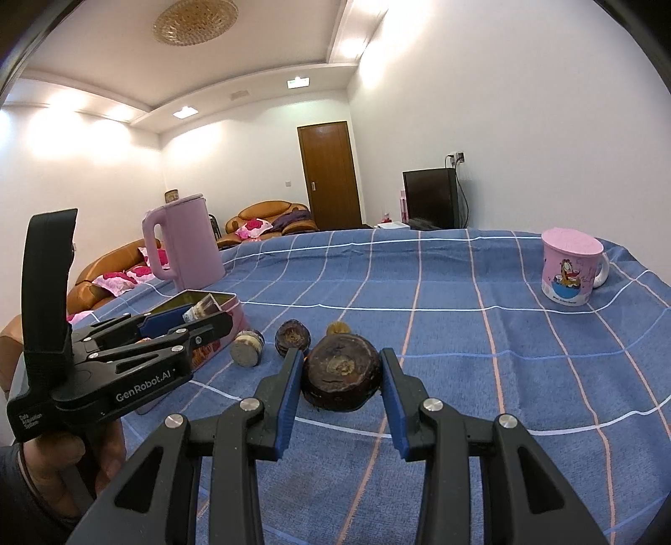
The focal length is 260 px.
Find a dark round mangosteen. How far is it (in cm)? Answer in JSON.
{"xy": [342, 373], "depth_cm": 10.2}
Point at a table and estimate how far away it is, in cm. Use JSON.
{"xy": [524, 356], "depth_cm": 19.1}
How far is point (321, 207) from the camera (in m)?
4.400
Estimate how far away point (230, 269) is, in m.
0.616
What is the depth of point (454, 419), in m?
0.066
